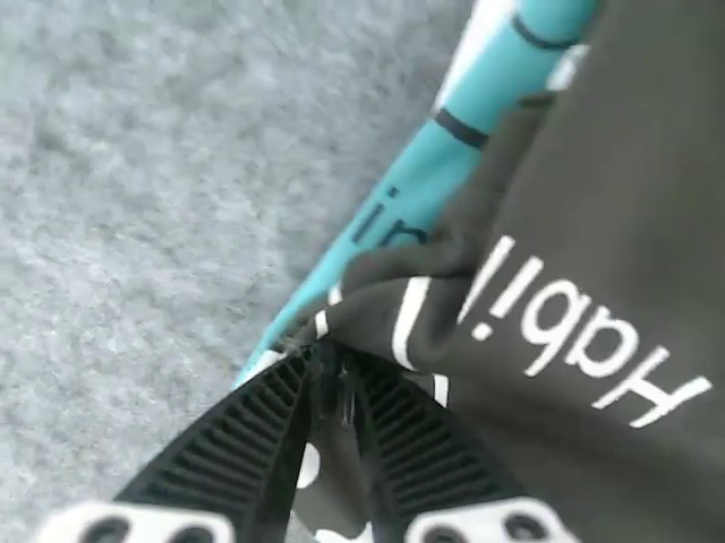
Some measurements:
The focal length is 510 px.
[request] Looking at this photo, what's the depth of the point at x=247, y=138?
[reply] roughly 147 mm
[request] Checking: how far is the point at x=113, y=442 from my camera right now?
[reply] roughly 187 mm
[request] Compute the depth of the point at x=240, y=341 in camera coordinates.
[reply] roughly 171 mm
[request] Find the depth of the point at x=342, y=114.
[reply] roughly 145 mm
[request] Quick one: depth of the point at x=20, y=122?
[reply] roughly 146 mm
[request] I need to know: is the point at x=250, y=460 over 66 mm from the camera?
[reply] yes
